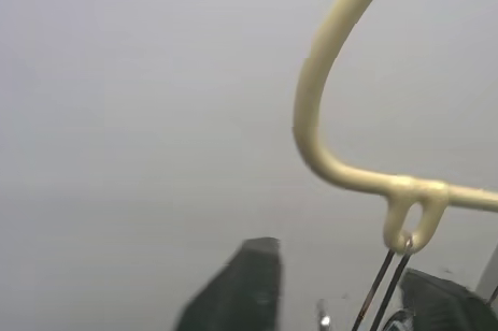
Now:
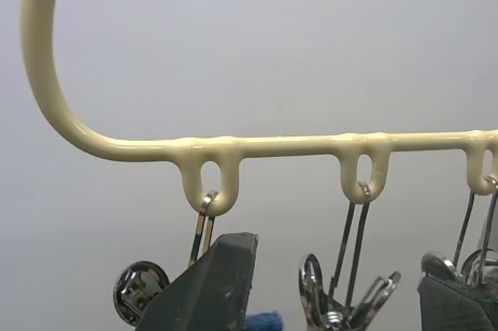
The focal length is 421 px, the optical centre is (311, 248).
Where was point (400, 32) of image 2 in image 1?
[448, 42]
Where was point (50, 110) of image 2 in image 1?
moved
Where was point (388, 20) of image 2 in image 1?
[439, 28]
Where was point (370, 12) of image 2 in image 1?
[422, 17]
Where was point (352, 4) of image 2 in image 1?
[405, 7]
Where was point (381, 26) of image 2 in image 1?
[430, 32]
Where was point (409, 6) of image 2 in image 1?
[461, 17]
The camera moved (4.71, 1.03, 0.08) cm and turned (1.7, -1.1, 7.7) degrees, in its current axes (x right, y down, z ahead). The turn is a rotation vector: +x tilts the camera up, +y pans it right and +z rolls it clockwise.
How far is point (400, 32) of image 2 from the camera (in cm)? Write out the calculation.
In image 1: (448, 42)
Lens distortion: small
Corrected for the turn = (448, 42) rotated by (-1.7, 1.1, -7.7) degrees = (427, 39)
Shift in x = 427 − 400 = 27 px
Pixels from centre = 427 − 311 = 116 px
Depth = (focal length × move right − pixels from centre × move ahead) ÷ shift = (421 × 4.71 − 116 × 0.08) ÷ 27 = (1982.91 − 9.28) ÷ 27 = 1973.63 ÷ 27 = 73.1 cm
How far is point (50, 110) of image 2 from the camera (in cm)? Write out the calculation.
In image 1: it moved, so can't triangulate
Estimated depth ≈ 12.8 cm
